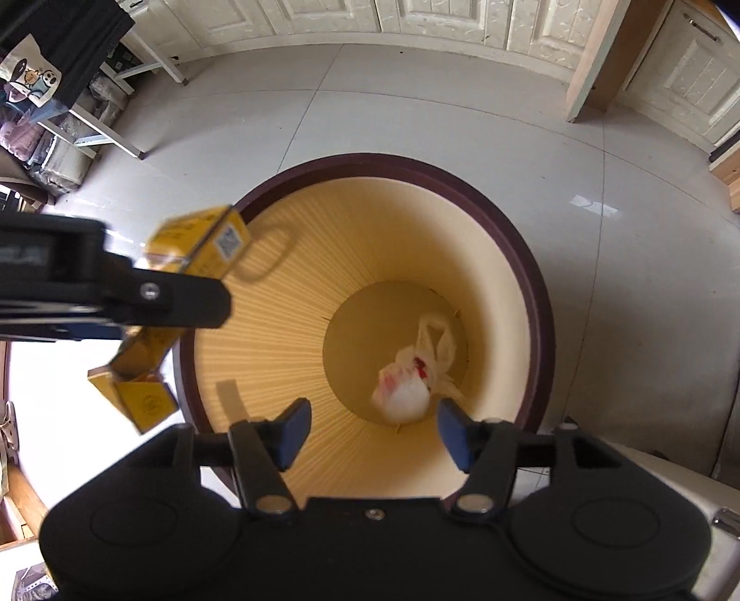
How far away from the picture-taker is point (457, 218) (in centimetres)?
21.5

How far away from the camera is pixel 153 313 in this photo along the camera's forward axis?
8.2 cm

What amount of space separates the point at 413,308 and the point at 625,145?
78.2 cm

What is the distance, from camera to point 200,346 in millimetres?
228

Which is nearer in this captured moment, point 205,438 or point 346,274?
point 205,438

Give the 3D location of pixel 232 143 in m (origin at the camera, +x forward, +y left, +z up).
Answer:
(0.816, 0.410, 0.502)

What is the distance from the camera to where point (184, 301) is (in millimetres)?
89

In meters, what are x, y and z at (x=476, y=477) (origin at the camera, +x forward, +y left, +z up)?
(0.065, -0.021, -0.033)

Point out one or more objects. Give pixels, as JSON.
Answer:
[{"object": "knotted white plastic bag", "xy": [413, 377]}]

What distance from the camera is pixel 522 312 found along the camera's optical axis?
7.60 inches

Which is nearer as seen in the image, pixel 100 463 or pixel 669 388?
pixel 669 388

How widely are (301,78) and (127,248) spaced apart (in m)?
0.739

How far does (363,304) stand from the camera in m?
0.421

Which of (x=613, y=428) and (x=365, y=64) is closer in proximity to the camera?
(x=613, y=428)

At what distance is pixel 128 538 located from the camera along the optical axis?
3.8 centimetres

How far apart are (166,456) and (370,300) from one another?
35.6cm

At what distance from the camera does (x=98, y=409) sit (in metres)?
0.832

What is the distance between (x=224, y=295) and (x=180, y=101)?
127.7 centimetres
